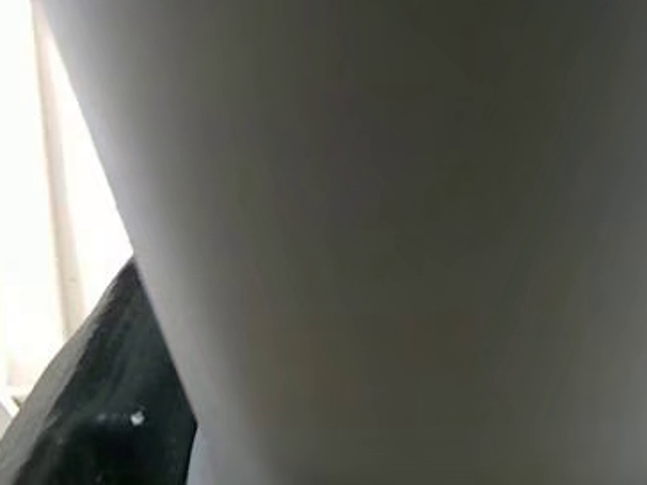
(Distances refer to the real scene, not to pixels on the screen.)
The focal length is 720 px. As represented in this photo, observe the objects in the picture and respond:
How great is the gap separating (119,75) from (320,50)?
1.7cm

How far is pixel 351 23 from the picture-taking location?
0.156ft

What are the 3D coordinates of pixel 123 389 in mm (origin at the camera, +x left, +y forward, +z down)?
(18, 66, 13)

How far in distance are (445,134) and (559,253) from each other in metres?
0.014

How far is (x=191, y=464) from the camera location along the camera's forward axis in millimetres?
68

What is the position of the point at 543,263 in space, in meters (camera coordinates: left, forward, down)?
(-0.018, 0.058, 0.002)

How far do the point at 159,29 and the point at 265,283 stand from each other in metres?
0.023

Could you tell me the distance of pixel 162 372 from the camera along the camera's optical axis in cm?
6.8

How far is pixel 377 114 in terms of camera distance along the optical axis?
5.1cm

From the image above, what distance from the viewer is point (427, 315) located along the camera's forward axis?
61 millimetres

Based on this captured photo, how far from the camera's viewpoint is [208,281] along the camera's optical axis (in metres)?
0.064

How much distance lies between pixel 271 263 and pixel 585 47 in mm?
30

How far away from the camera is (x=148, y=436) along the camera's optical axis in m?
0.066

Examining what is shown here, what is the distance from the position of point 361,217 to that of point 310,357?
1.5 cm

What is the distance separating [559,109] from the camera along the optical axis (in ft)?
0.165

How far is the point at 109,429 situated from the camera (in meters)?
0.065

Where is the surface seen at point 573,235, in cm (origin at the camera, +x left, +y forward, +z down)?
(-2.0, 5.6, -0.1)

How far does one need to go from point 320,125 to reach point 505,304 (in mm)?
22
